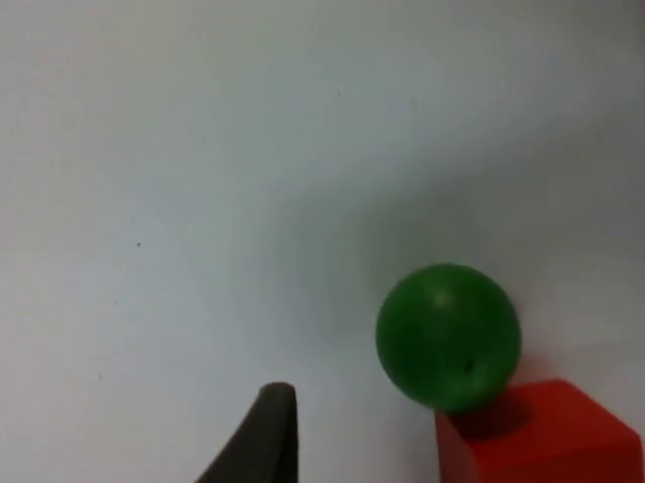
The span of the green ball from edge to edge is 4.4 centimetres.
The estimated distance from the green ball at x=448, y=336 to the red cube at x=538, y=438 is 4.1 centimetres.
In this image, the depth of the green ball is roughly 17.8 centimetres.
